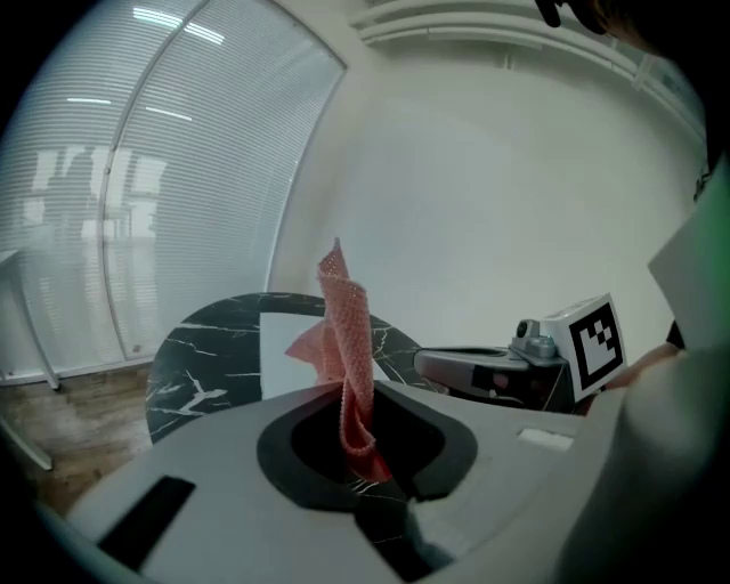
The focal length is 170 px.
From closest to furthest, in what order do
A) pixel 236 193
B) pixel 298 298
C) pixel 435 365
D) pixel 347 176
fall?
pixel 435 365 < pixel 298 298 < pixel 236 193 < pixel 347 176

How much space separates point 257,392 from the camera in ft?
0.86

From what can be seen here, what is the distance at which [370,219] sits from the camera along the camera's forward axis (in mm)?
1097

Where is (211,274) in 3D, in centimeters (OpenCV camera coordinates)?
(-97.1, -12.6, 89.3)

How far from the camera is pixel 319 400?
7.3cm

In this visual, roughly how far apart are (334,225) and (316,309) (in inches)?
33.29

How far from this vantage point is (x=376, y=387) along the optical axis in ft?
0.28

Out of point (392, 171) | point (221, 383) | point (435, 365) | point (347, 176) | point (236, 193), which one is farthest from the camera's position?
point (347, 176)

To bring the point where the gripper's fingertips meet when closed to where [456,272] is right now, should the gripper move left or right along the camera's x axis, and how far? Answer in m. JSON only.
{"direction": "right", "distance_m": 0.475}

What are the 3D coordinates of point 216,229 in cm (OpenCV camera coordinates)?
(-88.1, -38.6, 81.4)

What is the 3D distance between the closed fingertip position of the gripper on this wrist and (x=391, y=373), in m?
0.39

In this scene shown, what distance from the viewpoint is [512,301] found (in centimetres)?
66.6

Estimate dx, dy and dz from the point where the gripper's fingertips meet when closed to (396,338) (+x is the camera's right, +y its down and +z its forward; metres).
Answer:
(0.125, 0.123, 0.553)

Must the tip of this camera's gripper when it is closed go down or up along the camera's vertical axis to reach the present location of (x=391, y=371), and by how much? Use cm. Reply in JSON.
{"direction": "down", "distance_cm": 16.8}

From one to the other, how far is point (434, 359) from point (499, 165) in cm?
111.0

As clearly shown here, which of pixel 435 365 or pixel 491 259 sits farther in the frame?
pixel 491 259

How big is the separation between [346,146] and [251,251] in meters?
1.13

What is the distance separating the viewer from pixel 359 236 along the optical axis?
1.15m

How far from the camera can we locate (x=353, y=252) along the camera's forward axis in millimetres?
1180

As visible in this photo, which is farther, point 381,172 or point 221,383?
point 381,172

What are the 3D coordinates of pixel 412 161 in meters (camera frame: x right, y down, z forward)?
(0.312, -0.840, 0.908)

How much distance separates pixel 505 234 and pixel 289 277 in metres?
1.51

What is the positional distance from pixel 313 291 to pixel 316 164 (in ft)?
3.30

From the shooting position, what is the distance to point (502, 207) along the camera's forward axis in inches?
26.34

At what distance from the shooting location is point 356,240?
1.16 metres

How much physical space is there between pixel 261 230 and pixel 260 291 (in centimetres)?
47.6

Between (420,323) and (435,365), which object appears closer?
(435,365)
